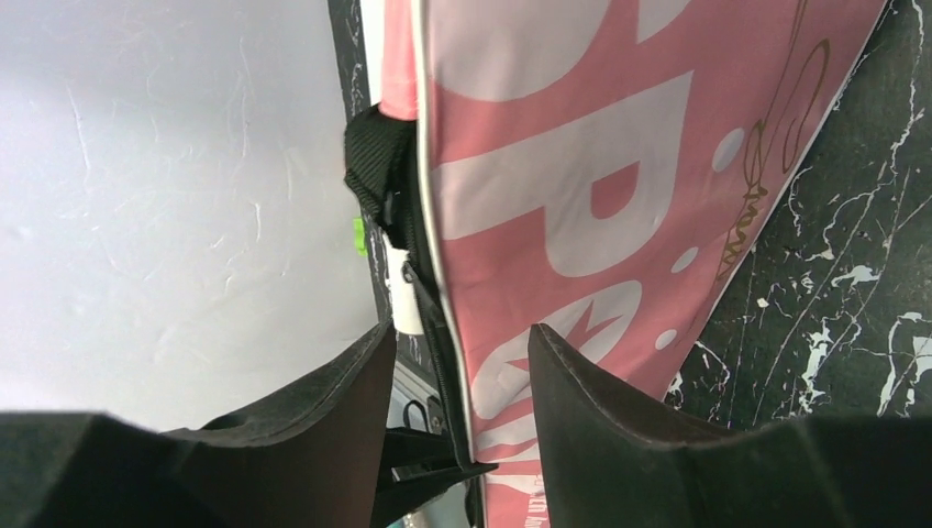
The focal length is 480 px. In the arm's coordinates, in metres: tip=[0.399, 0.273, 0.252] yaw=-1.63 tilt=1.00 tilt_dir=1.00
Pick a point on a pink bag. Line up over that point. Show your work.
Pink bag: pixel (619, 116)
Where the gripper would land: (745, 221)
Error right in the image ≈ 0.001 m
Error up in the image ≈ 0.061 m
Image right, in the arm's axes = (cos(yaw), sin(yaw)) = (cos(-1.63), sin(-1.63)) = (-0.059, -0.998)
Image up, in the arm's axes = (-sin(yaw), cos(yaw)) = (0.998, -0.059)
Move = error right · image right + error up · image up = 0.001 · (-0.059, -0.998) + 0.061 · (0.998, -0.059) = (0.061, -0.005) m
Goal = tip + move = (0.399, 0.273) + (0.061, -0.005) = (0.460, 0.268) m
Length of the move = √(0.061² + (-0.005)²) = 0.061 m
Lined up to begin with (within 0.02 m)? 0.061 ≥ 0.02, so no
